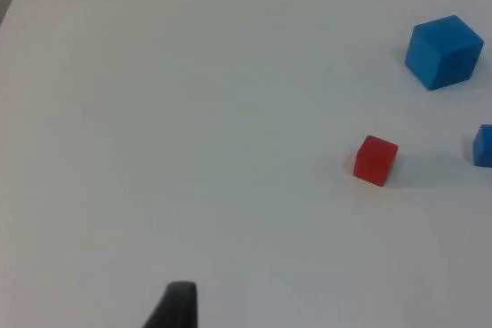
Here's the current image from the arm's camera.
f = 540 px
<question>Edge to edge, how wide is the red block? (in cm) Digits only.</question>
<answer>3.2</answer>
<question>The red block — depth? (in cm) Digits only.</question>
<answer>47.5</answer>
